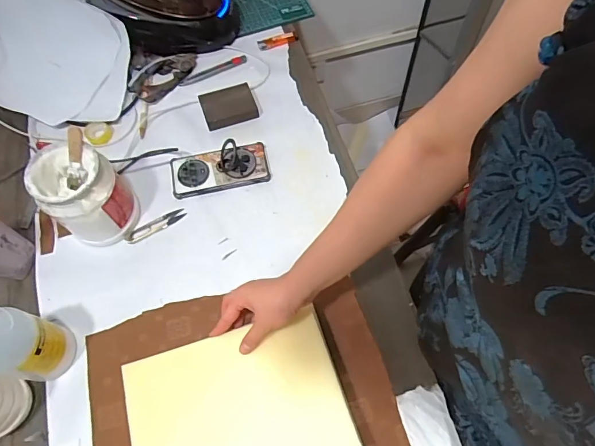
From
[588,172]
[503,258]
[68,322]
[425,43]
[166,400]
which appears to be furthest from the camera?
[425,43]

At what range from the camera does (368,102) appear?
1.803m

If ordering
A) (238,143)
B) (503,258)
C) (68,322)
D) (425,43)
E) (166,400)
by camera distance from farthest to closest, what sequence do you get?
1. (425,43)
2. (238,143)
3. (68,322)
4. (166,400)
5. (503,258)

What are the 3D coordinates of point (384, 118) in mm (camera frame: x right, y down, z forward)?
(402, -480, 1906)

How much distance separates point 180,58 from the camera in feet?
2.988

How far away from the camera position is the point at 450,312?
0.396 m

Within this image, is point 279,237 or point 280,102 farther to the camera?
point 280,102

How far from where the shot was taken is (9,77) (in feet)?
3.048

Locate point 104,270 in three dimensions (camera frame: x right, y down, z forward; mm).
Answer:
(-317, 78, 681)

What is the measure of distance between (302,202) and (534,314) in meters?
0.527

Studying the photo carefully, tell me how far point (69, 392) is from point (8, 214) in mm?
333

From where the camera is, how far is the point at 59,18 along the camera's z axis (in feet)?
2.884

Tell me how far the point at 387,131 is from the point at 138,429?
1.696 m

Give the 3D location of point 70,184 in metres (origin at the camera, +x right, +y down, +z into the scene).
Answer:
(-0.358, -0.061, 0.655)

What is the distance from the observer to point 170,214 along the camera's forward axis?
727 millimetres

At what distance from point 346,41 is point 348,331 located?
1.185 meters

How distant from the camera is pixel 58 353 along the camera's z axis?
591 mm

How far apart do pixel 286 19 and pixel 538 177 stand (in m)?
0.930

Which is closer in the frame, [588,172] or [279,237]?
[588,172]

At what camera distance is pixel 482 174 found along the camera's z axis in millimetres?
256

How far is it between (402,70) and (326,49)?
0.404 metres

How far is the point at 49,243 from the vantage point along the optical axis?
27.96 inches

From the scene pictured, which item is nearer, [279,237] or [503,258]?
[503,258]
